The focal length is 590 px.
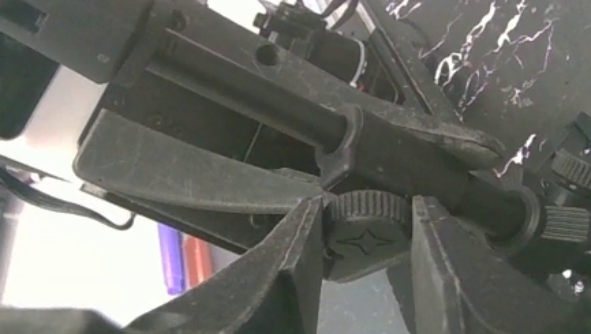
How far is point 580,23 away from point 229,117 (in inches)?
12.29

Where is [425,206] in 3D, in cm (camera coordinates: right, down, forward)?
(2.8, 0.9, 12.7)

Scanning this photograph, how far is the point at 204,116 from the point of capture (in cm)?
21.0

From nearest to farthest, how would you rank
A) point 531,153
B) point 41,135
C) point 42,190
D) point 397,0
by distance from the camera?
point 41,135 → point 42,190 → point 531,153 → point 397,0

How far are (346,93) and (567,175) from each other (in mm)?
74

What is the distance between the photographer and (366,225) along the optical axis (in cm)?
15.6

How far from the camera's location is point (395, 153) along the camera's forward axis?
15.4cm

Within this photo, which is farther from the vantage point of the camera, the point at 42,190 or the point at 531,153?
the point at 531,153

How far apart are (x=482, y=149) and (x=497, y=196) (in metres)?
0.02

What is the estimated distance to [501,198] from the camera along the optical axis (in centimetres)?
16.7

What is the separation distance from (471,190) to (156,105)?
0.355 feet

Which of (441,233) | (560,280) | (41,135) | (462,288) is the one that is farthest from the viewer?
(560,280)

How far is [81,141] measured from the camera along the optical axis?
0.20m

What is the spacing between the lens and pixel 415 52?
0.58 m

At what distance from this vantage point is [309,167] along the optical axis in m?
0.22

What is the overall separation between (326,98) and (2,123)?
0.10 metres

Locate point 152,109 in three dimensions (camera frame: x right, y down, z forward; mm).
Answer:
(-47, -19, 205)

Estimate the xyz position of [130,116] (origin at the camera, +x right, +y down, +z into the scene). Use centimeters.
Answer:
(-5.3, -1.7, 20.3)

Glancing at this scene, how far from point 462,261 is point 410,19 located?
1.789ft

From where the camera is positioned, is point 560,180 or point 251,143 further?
point 251,143

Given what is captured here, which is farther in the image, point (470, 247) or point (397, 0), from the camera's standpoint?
point (397, 0)

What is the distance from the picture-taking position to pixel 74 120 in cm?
20.7

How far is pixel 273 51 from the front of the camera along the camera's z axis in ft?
0.64
